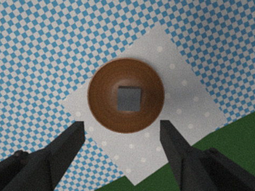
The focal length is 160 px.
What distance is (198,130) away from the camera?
397 mm

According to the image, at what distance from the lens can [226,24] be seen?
35.2cm

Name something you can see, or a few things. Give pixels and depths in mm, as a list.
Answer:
- bowl (108, 92): 375 mm
- block (128, 98): 329 mm

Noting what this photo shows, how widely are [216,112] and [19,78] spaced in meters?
0.488

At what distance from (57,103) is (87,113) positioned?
76 mm

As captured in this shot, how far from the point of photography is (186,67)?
36.9 centimetres

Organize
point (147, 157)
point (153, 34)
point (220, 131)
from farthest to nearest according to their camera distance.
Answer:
1. point (220, 131)
2. point (147, 157)
3. point (153, 34)

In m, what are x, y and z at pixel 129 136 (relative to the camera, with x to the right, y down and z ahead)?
(0.005, 0.106, 0.400)

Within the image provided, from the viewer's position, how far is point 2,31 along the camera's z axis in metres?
0.356

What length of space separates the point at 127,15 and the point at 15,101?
1.105ft

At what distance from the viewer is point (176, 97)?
38.2 centimetres

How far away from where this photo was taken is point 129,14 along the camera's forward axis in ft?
1.145

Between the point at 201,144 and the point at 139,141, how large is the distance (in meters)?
1.149

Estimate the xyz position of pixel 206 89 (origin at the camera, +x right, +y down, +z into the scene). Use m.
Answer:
(0.196, -0.015, 0.379)

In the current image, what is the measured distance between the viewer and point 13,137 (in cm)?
40.1

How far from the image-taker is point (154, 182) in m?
1.396

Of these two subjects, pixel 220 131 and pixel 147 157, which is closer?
pixel 147 157

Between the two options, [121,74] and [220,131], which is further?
[220,131]
